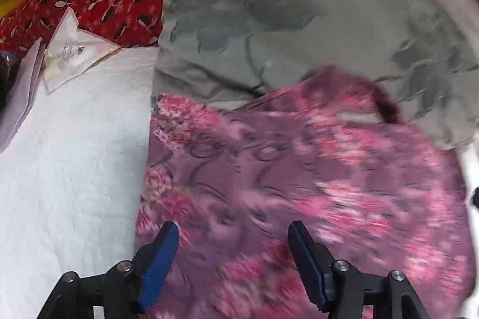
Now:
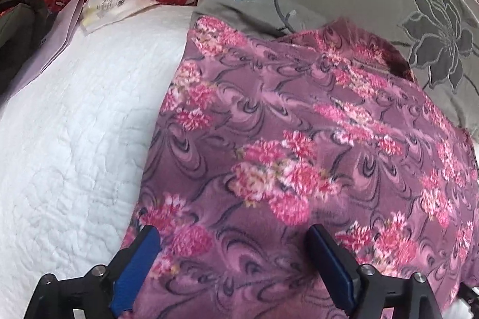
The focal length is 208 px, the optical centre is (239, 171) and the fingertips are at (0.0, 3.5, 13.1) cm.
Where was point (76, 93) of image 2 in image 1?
[46, 185]
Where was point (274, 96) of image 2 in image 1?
[254, 195]
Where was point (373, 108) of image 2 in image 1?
[361, 177]
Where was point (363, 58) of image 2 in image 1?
[350, 106]
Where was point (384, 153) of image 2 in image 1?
[370, 237]
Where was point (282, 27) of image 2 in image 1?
[258, 85]
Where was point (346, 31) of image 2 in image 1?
[331, 83]
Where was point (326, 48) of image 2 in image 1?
[309, 110]
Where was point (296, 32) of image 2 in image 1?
[274, 89]
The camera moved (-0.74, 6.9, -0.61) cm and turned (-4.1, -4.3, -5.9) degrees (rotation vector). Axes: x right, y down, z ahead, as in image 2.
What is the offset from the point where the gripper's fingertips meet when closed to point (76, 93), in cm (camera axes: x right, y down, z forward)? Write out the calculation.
Same point in image 1: (46, 185)
Lens distortion: too large to triangulate
Depth ≈ 16.4 cm
Right of the camera ≈ -18.0 cm
Down from the camera ≈ -8.6 cm
Offset = (right, down, depth) - fingertips = (-18.0, -8.6, 16.4) - (0.0, 3.5, 13.1) = (-18.0, -12.1, 3.3) cm
If I closed now, would that point be between the fingertips? no
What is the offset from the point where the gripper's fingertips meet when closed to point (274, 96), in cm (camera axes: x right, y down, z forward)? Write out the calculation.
Same point in image 1: (254, 195)
Lens distortion: small
With the camera's turn undone = (254, 195) rotated by (4.1, 4.3, 5.9) degrees = (268, 182)
Shift in y = 182 - 96 = 86 px
Pixels from centre = 182 - 171 = 11 px
Depth = (focal length · move down - pixels from centre · move ahead) / shift = (208 · 6.9 - 11 · (-0.61)) / 86 = (1435.2 - (-6.71)) / 86 = 1441.91 / 86 = 16.8 cm
Right of the camera ≈ 3.1 cm
Down from the camera ≈ -6.5 cm
Offset = (right, down, depth) - fingertips = (3.1, -6.5, 16.8) - (0.0, 3.5, 13.1) = (3.1, -10.0, 3.7) cm
If I closed now, would that point be between the fingertips? no
